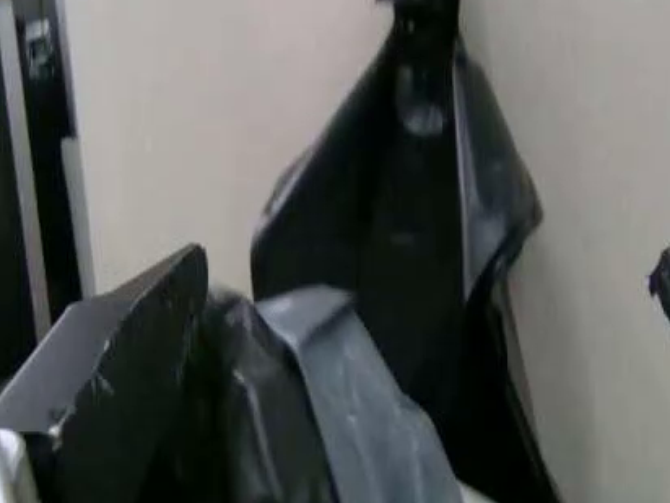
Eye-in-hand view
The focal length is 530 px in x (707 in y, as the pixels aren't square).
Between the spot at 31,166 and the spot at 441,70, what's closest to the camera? spot at 441,70
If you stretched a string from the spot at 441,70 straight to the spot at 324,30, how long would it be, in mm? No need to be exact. 131
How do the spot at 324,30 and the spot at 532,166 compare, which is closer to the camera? spot at 532,166
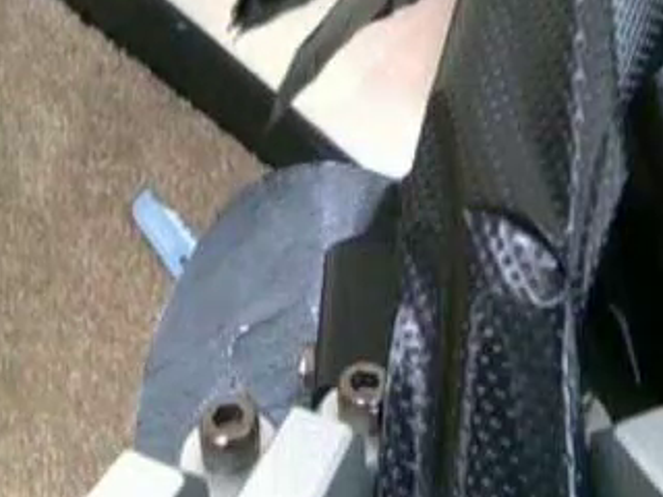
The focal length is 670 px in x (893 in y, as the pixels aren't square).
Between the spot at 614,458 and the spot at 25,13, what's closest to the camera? spot at 614,458
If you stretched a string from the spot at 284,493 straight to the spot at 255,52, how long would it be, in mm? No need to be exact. 395
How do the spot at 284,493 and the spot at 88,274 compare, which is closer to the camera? spot at 284,493
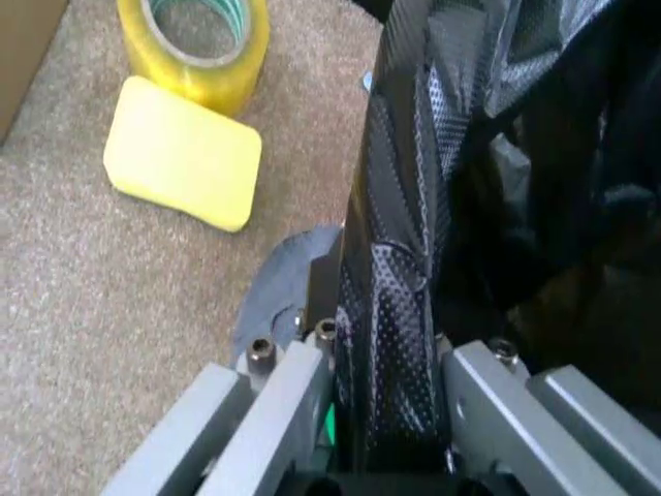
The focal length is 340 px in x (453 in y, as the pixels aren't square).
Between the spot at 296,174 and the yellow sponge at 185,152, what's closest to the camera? yellow sponge at 185,152
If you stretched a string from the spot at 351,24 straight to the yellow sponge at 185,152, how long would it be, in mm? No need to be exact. 247
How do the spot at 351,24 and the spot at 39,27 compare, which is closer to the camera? spot at 39,27
